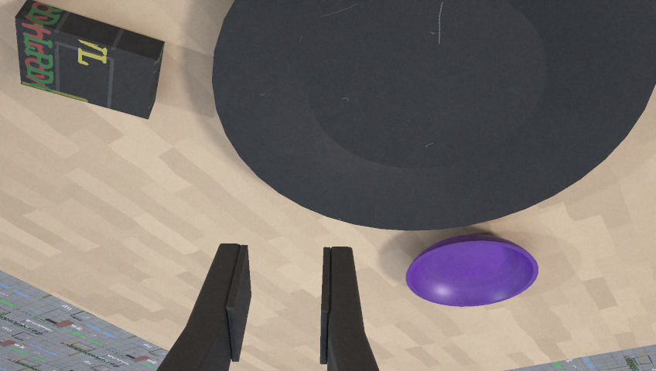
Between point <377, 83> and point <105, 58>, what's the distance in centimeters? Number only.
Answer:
12
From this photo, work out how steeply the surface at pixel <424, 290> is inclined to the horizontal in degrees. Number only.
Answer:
57
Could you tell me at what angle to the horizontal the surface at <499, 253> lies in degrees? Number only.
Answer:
1
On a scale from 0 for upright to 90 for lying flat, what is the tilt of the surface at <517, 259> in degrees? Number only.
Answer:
50
